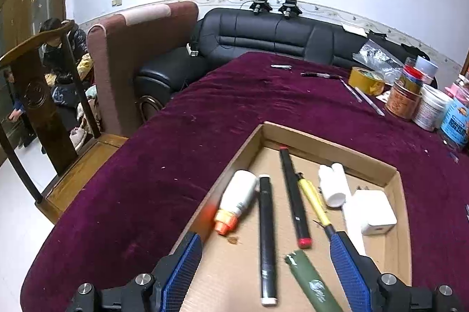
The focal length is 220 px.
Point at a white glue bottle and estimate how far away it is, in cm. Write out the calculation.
Position in the image: (237, 197)
Endpoints: (221, 196), (247, 210)
Size in pixels = √((247 - 221)² + (210 - 196)²) = 30 px
Real size ≈ 2.8 cm
Distance = focal length · real size / size in pixels = 220 · 2.8 / 30 = 20.5 cm
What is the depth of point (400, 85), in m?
0.414
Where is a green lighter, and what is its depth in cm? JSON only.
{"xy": [315, 289], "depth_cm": 16.7}
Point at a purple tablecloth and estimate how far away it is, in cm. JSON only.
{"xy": [150, 167], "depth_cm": 25.0}
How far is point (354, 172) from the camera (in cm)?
28.1
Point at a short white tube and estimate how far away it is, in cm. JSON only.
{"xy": [334, 183], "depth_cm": 23.9}
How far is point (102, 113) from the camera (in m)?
1.035
